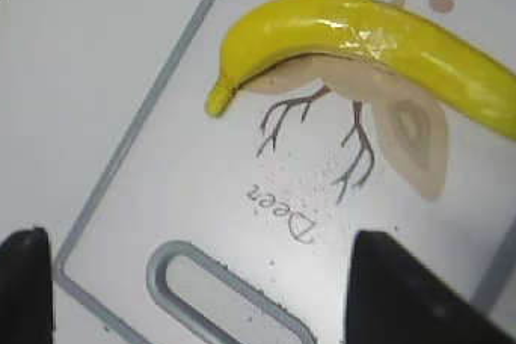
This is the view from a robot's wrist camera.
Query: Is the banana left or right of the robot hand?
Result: right
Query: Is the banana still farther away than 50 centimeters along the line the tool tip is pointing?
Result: no
